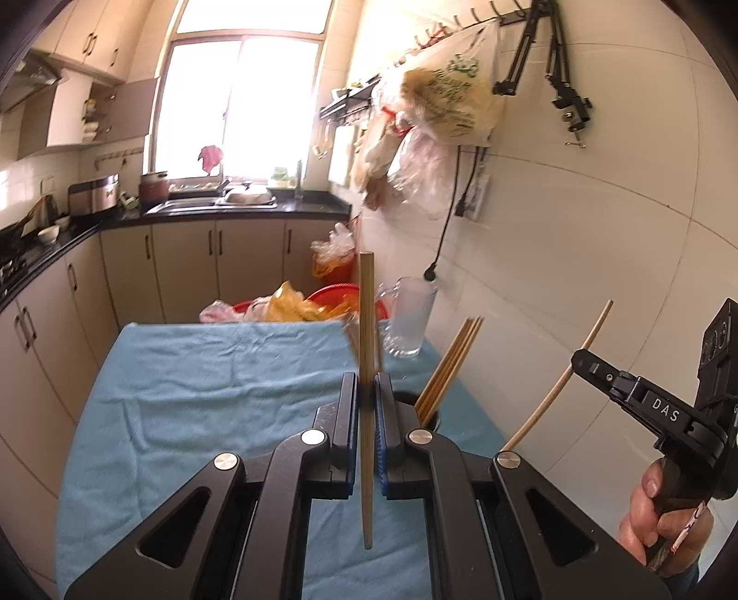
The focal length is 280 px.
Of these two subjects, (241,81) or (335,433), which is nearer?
(335,433)

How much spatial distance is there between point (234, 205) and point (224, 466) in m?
1.55

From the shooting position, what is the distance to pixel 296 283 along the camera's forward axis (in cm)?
153.7

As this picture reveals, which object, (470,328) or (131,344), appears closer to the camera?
(470,328)

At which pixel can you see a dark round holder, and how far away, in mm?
(435, 420), 319 mm

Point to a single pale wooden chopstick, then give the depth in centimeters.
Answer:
[367, 346], 11.1 centimeters

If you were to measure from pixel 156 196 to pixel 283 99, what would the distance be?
1.05 metres

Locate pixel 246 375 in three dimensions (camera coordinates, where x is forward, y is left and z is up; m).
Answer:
(0.448, 0.207, -0.117)

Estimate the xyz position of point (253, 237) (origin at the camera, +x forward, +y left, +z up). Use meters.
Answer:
(1.336, 0.576, 0.357)

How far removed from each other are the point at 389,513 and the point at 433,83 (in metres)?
0.72

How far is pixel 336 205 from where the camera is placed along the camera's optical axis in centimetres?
159.4

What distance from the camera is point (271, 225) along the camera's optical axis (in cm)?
134.0

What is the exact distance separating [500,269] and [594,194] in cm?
27.3

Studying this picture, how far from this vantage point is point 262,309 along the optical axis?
2.948 feet

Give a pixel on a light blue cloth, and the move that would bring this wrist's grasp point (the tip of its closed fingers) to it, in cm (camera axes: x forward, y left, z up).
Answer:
(194, 369), offset (29.5, 30.4, -7.5)

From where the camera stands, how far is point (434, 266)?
761 mm

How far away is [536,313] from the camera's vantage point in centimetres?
48.2

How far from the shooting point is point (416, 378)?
52.2cm

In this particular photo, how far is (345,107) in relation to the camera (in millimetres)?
1235

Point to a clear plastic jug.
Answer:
(411, 319)

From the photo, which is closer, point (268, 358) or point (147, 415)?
point (147, 415)
